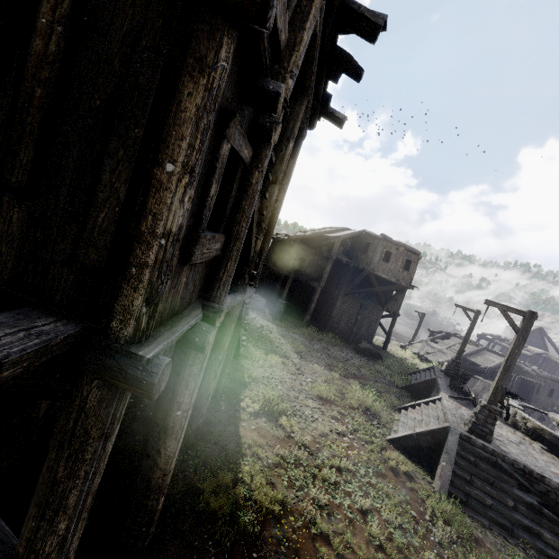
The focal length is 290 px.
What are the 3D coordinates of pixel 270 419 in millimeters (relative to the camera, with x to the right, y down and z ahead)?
(-293, 4528, 9352)

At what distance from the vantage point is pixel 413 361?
28654 millimetres

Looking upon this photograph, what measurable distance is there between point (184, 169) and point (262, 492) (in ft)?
22.4

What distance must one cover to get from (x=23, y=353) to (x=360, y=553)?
7212 mm

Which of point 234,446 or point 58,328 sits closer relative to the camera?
point 58,328

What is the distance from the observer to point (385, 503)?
24.7 feet

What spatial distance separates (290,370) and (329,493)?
7.08 metres

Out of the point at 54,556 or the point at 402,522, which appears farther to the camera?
the point at 402,522

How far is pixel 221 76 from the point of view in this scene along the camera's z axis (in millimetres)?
2221

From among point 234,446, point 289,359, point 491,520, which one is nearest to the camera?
point 234,446

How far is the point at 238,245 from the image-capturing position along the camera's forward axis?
14.3 ft

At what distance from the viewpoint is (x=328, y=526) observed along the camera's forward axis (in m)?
5.97

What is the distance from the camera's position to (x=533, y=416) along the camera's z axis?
47.5 feet

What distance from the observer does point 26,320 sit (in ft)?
6.43

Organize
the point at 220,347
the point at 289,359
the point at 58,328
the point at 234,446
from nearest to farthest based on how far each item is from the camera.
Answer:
the point at 58,328 → the point at 220,347 → the point at 234,446 → the point at 289,359

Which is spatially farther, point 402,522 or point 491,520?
point 491,520

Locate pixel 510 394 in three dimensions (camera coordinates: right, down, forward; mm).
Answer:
(13262, 6617, 16648)

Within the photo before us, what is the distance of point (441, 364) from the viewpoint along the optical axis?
28630mm

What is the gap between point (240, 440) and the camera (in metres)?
7.58

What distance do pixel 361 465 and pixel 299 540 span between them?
12.2 ft

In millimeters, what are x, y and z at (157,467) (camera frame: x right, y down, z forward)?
(-1841, 2853, 4360)

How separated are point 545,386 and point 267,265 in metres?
28.4

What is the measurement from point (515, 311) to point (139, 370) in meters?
12.4
